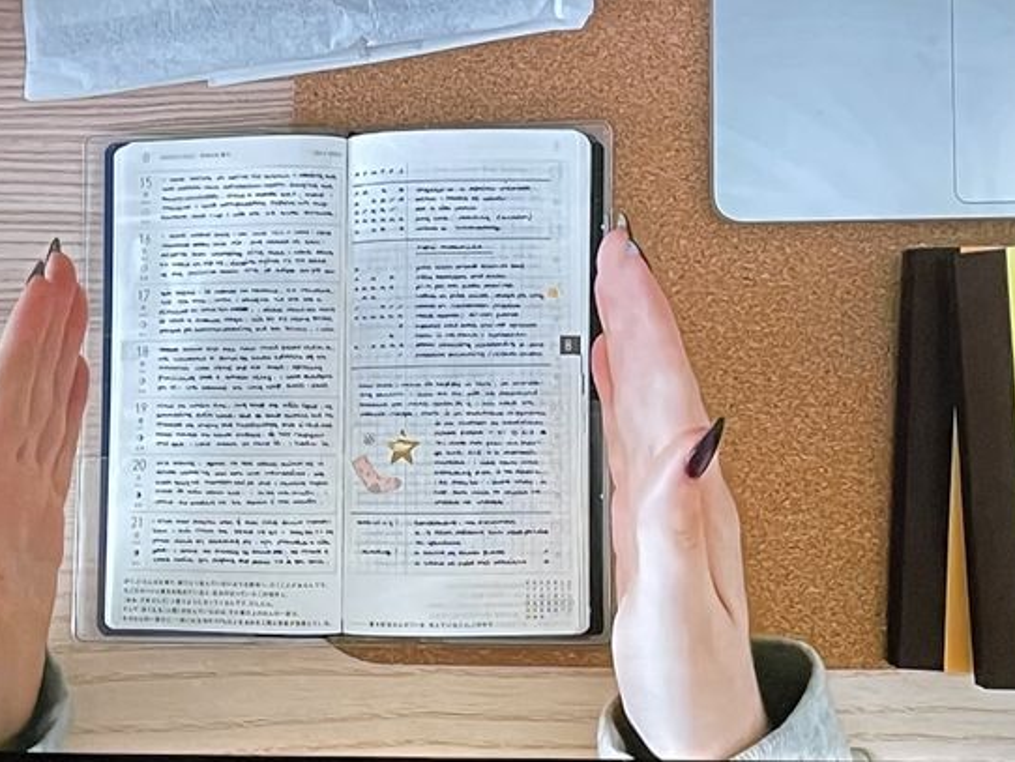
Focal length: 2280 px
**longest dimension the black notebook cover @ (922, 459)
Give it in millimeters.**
About 149 mm

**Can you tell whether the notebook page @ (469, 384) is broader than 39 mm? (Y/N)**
Y

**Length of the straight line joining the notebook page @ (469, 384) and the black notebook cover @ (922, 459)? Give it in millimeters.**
About 165 mm

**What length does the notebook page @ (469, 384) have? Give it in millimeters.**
About 183 mm

